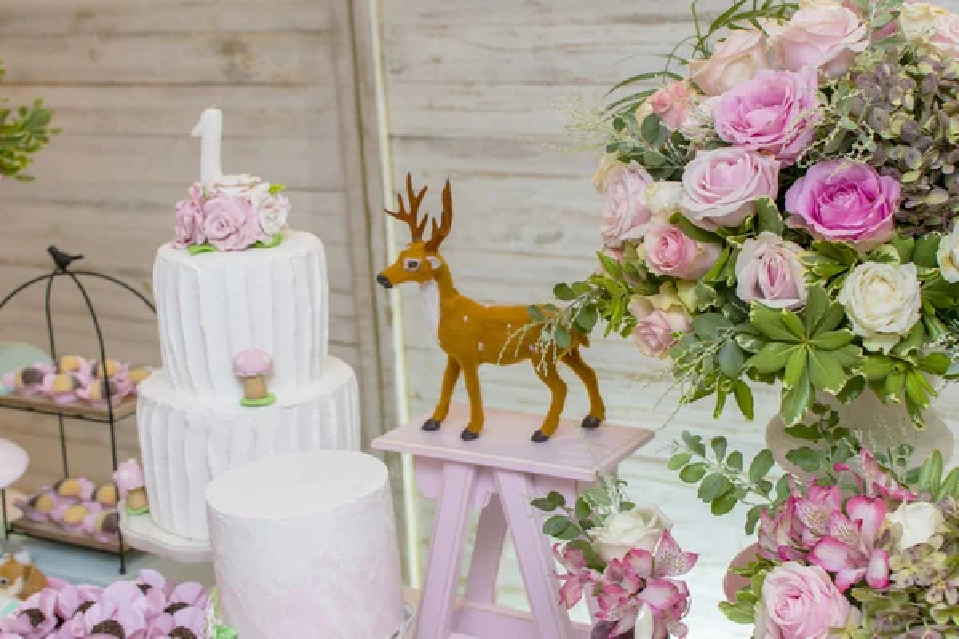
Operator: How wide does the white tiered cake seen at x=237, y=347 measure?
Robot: 0.18 metres.
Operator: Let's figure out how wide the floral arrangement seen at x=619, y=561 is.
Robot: 0.13 metres.
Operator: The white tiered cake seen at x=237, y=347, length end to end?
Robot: 0.39 metres.
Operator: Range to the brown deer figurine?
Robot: 1.51 metres.
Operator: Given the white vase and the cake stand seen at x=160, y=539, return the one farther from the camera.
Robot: The cake stand.
